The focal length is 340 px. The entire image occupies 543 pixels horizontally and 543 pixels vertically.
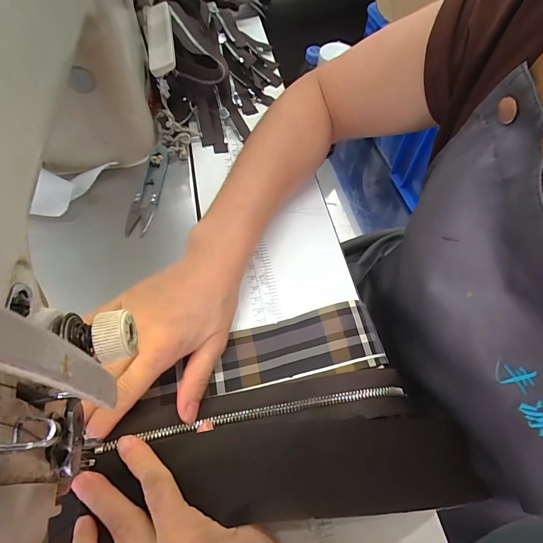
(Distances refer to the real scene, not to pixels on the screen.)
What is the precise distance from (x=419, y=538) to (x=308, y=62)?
70.1 cm

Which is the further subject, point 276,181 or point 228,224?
point 276,181

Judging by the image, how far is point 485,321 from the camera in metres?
0.215

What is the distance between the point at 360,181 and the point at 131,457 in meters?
0.623

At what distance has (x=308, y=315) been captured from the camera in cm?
26.7

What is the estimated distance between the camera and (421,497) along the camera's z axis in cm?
21.4

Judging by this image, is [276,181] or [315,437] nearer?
[315,437]

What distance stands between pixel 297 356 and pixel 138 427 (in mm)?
119

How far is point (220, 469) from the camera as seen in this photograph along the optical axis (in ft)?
0.656

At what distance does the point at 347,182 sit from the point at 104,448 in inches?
23.81

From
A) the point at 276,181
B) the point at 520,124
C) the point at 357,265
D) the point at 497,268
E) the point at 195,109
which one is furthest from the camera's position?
the point at 357,265

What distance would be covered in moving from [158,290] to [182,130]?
189 millimetres

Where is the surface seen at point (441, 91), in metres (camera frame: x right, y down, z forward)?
(0.123, -0.130, 0.246)

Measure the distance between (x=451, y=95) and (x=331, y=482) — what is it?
0.270 metres

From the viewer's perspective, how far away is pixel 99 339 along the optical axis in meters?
0.127

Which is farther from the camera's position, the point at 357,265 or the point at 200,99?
the point at 357,265

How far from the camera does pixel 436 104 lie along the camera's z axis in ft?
0.845

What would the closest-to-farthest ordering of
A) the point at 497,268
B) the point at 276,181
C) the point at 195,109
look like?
the point at 497,268, the point at 276,181, the point at 195,109

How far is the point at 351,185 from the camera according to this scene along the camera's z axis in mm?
682

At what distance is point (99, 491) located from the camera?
0.202 metres

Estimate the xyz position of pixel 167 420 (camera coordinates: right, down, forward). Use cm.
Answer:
(-7.0, 10.1, 23.1)

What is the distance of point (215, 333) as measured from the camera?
237mm

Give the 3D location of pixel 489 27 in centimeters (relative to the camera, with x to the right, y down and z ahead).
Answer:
(13.1, -14.6, 20.4)
